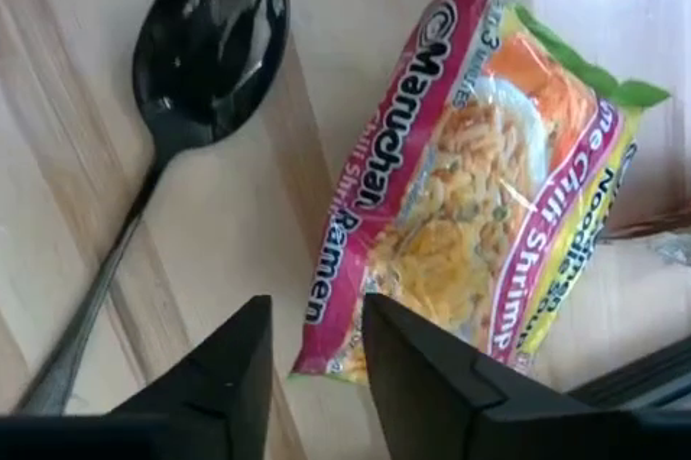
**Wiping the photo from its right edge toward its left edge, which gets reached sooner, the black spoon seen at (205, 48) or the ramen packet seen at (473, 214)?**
the ramen packet

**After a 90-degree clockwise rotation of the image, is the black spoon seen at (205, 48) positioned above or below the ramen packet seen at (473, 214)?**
above

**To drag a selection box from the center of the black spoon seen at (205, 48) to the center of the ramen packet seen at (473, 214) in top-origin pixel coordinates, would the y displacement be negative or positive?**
positive

